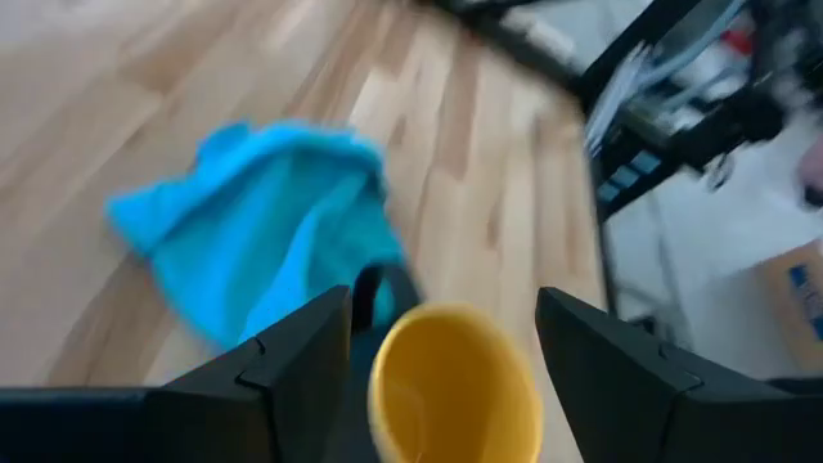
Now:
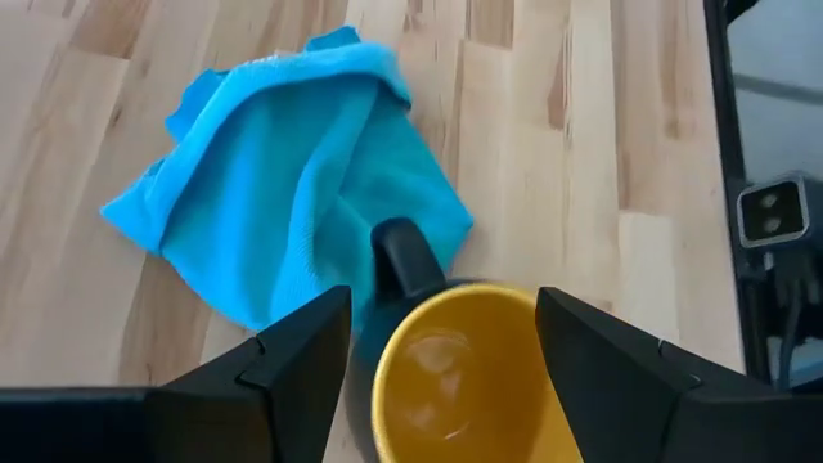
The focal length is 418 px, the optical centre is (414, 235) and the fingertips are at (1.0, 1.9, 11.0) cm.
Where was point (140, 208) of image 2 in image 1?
[152, 207]
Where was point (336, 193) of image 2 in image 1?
[325, 243]
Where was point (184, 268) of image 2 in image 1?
[171, 271]
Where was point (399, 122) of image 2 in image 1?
[374, 210]
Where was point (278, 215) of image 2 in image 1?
[274, 247]
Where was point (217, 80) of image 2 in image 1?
[249, 131]
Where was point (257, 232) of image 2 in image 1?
[253, 255]
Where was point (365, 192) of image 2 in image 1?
[341, 253]
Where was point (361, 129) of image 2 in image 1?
[348, 204]
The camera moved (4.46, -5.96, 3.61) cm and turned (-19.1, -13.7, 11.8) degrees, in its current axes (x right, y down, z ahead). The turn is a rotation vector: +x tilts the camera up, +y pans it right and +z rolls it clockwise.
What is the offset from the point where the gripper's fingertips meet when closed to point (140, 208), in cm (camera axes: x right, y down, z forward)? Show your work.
Match in image 1: (152, 207)
Lens distortion: small
Corrected for the turn = (152, 207) rotated by (19.1, 13.7, -11.8) degrees = (251, 114)
Shift in x = 251 - 140 = 111 px
Pixels from centre = 251 - 414 = -163 px
Depth = (focal length × move right - pixels from centre × move ahead) / shift = (418 × 4.46 - (-163) × 3.61) / 111 = (1864.28 - (-588.43)) / 111 = 2452.71 / 111 = 22.1 cm
Right of the camera = (x - centre x) × depth / focal length = (140 - 414) × 22.1 / 418 = -14.5 cm
Down from the camera = (y - centre y) × depth / focal length = (208 - 235) × 22.1 / 418 = -1.4 cm
Offset = (right, down, depth) - fingertips = (-14.5, -1.4, 22.1) - (1.0, 1.9, 11.0) = (-15.5, -3.3, 11.1) cm
Between the fingers? no
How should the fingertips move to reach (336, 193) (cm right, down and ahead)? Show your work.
Match in image 1: (325, 243)
Lens distortion: small
Corrected for the turn = (325, 243) rotated by (19.1, 13.7, -11.8) degrees = (414, 109)
Shift in y = 109 - 193 = -84 px
Pixels from centre = 109 - 235 = -126 px
Depth = (focal length × move down - pixels from centre × move ahead) / shift = (418 × (-5.96) - (-126) × 3.61) / (-84) = (-2491.28 - (-454.86)) / (-84) = -2036.42 / (-84) = 24.2 cm
Right of the camera = (x - centre x) × depth / focal length = (336 - 414) × 24.2 / 418 = -4.5 cm
Down from the camera = (y - centre y) × depth / focal length = (193 - 235) × 24.2 / 418 = -2.4 cm
Offset = (right, down, depth) - fingertips = (-4.5, -2.4, 24.2) - (1.0, 1.9, 11.0) = (-5.5, -4.3, 13.2) cm
Between the fingers? no
